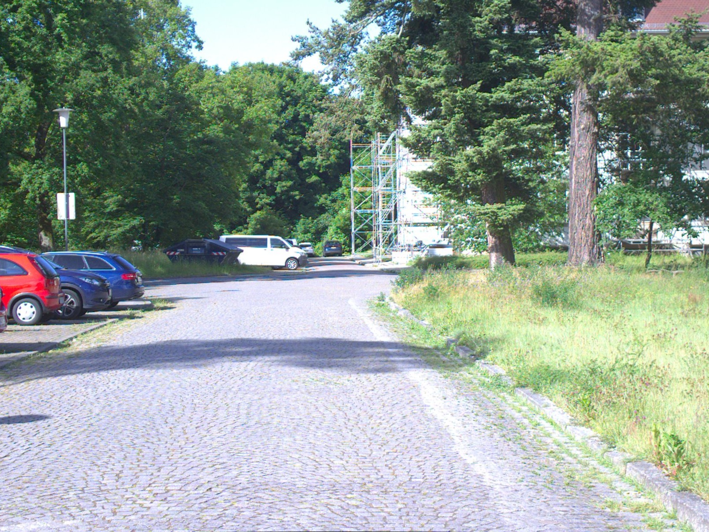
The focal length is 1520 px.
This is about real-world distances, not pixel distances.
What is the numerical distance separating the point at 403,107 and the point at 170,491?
35.9 meters

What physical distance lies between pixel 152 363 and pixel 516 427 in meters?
7.56

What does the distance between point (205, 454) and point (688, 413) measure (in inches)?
149

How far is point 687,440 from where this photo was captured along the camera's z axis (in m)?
10.5

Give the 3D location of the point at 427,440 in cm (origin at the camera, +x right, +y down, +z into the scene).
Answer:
(57, 136, 1192)

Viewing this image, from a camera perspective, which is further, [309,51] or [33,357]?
[309,51]

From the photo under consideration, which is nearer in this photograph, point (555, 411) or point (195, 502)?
point (195, 502)

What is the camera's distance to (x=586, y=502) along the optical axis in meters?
9.33

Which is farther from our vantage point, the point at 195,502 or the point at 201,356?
the point at 201,356

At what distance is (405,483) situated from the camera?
387 inches

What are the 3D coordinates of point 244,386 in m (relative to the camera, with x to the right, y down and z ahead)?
(-1.18, 1.29, 16.29)

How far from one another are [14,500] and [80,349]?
46.8ft

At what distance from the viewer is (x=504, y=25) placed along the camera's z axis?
141 ft

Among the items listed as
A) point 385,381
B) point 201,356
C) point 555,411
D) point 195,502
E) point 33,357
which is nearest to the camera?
point 195,502

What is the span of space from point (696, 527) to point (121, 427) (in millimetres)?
5656

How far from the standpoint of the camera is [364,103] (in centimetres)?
4769

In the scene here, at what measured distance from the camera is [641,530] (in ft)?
28.1

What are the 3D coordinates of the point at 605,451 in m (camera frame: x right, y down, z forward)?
(1.84, 1.35, 11.16)

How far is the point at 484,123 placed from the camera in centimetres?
4475

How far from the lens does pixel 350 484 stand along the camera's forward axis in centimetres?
966

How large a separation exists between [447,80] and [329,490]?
34.9 meters

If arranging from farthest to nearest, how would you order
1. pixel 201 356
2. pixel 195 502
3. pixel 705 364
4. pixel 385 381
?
pixel 201 356 > pixel 385 381 > pixel 705 364 > pixel 195 502

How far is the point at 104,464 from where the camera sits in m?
10.6
